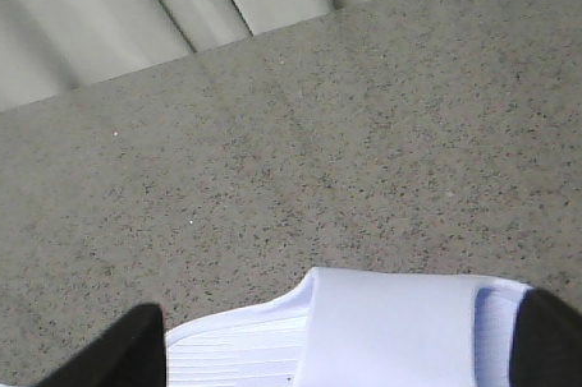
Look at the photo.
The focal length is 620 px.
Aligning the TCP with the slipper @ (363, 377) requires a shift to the right.
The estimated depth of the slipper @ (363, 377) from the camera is 0.27 m.
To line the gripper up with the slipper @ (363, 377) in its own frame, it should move 0.01 m right and 0.10 m down.
